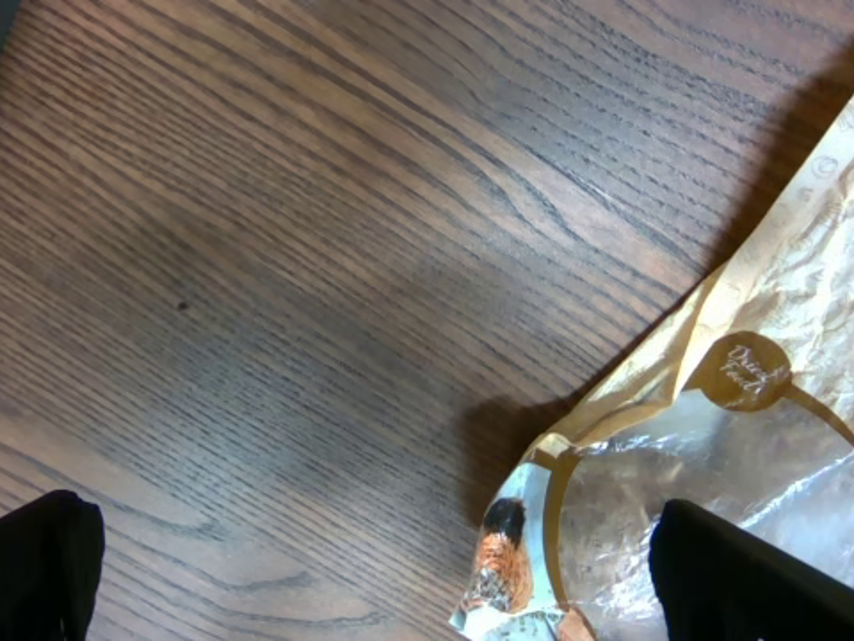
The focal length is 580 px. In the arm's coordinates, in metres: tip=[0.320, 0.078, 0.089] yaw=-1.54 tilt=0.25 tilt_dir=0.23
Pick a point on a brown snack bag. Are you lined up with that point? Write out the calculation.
Brown snack bag: at (762, 417)
Spot straight below the gripper: (383, 361)
Offset right in the picture ≈ 0.106 m
Offset up in the picture ≈ -0.005 m
Picture right, in the arm's axes = (cos(yaw), sin(yaw)) = (cos(-1.54), sin(-1.54)) = (0.031, -1.000)
Picture up, in the arm's axes = (-sin(yaw), cos(yaw)) = (1.000, 0.031)
Move = offset right × picture right + offset up × picture up = 0.106 × (0.031, -1.000) + (-0.005) × (1.000, 0.031) = (-0.002, -0.106) m
New position = tip + move = (0.320, 0.078) + (-0.002, -0.106) = (0.318, -0.028) m
Length of the move = √((-0.002)² + (-0.106)²) = 0.106 m
Lined up (within 0.02 m)? 0.106 ≥ 0.02, so no
